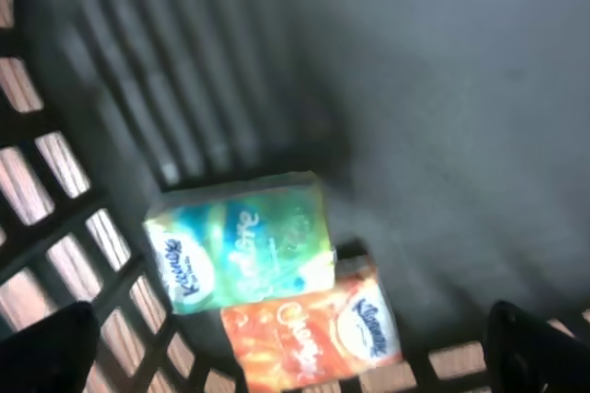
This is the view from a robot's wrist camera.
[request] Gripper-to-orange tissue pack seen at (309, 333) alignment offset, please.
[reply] That's 17 millimeters right and 51 millimeters down.
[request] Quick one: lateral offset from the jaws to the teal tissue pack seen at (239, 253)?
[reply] That's 13 millimeters left.
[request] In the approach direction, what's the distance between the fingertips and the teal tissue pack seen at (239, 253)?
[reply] Around 49 millimeters to go.
